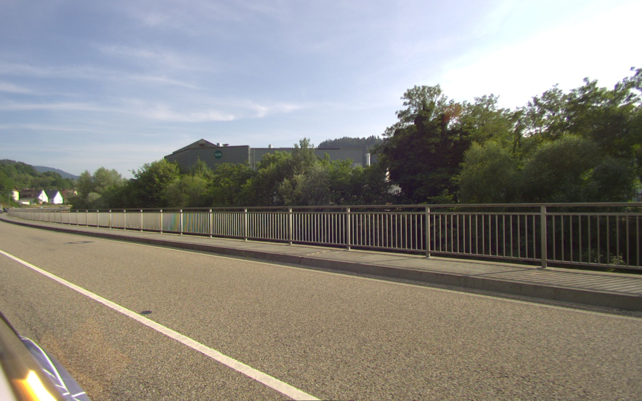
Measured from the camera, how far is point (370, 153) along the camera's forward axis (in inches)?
1609

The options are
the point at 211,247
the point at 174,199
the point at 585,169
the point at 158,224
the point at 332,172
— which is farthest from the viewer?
the point at 174,199

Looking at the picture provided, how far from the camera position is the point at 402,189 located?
40.3m

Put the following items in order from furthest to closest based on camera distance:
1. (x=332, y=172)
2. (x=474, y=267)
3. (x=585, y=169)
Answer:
(x=332, y=172) → (x=474, y=267) → (x=585, y=169)

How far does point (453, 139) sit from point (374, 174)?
28.2ft

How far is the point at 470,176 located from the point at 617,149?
498 inches

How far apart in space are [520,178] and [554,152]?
16.1 ft

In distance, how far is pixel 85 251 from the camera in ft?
37.9

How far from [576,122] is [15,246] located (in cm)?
4301

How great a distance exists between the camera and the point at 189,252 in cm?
1091

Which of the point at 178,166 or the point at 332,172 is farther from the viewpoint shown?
the point at 178,166

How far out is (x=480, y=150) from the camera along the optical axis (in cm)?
2952

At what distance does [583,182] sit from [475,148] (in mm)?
8165

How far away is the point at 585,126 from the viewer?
3039 cm

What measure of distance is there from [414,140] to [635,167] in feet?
61.6

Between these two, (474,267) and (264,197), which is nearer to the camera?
(474,267)

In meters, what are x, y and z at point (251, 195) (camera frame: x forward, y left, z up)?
(45.46, 8.80, 0.54)

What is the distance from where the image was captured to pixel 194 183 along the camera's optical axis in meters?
60.5

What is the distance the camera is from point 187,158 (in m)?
79.8

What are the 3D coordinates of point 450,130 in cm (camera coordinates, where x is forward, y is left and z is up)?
(3592, -1446, 718)

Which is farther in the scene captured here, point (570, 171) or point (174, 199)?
point (174, 199)

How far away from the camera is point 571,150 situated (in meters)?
25.0

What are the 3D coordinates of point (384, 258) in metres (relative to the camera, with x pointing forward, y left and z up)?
(34.46, -7.08, -5.98)
